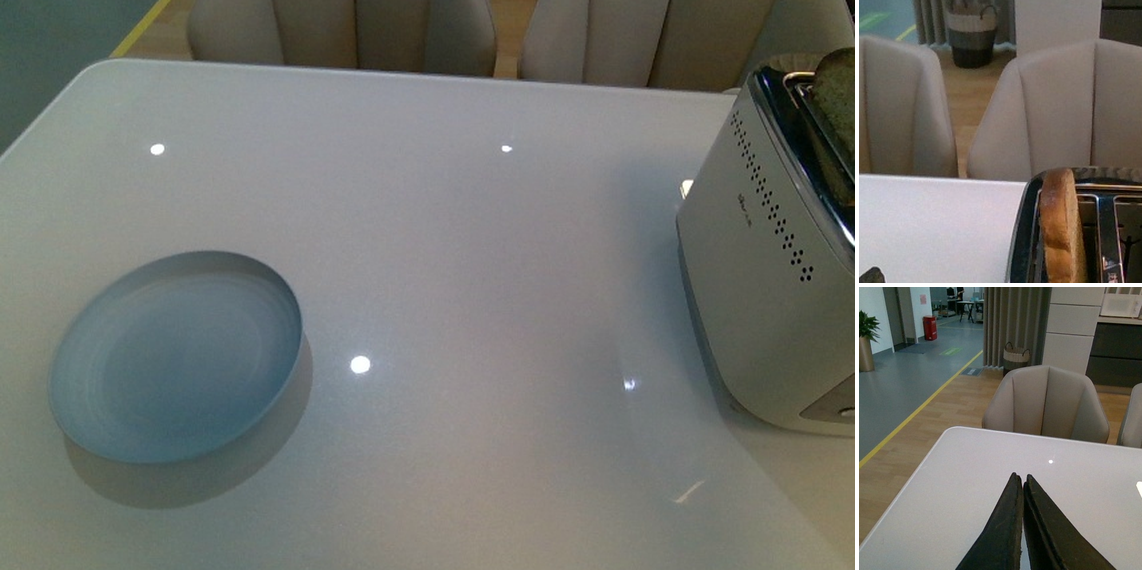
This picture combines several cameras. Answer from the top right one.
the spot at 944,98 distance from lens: 93.3 centimetres
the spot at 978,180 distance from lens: 80.2 centimetres
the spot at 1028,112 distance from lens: 87.8 centimetres
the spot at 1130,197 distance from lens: 39.4 centimetres
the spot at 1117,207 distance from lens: 39.5 centimetres
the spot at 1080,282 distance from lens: 30.8 centimetres
